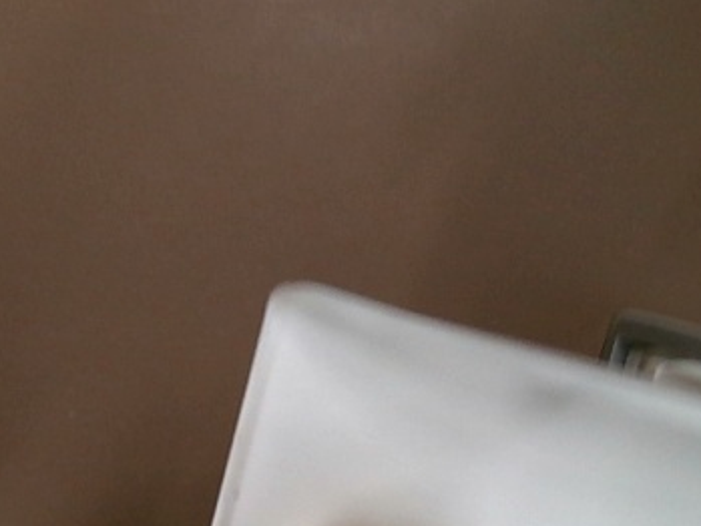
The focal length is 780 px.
What's the range from the camera to the drawer @ (571, 486)? Answer in a sentence.
From the viewpoint of this photo, the drawer @ (571, 486) is 20.0 centimeters away.
When you look at this picture and think about how far things are from the camera, which would you say is nearer, point (569, 388) or point (637, 91)? Answer in a sentence.
Between point (569, 388) and point (637, 91), the one more in the foreground is point (569, 388).
Has point (555, 436) got more than 10 centimeters of space between it and the camera?
Yes
Work out how far point (481, 25) is from the camera's viewpoint. Answer in a sentence.
Measured from the camera, point (481, 25) is 41.3 centimeters away.
Seen from the camera, which is farther off, point (623, 117) or point (440, 368)? Answer in a sentence.
Comparing how far point (623, 117) and point (440, 368) are from the camera, the farther is point (623, 117).
So how far is the drawer @ (571, 486) from point (440, 368)? Answer in a sentence.
The distance of the drawer @ (571, 486) from point (440, 368) is about 4.6 centimeters.
What is the distance between the camera and point (298, 332)? Answer in a sentence.
In camera coordinates, point (298, 332) has a depth of 19.3 centimeters.
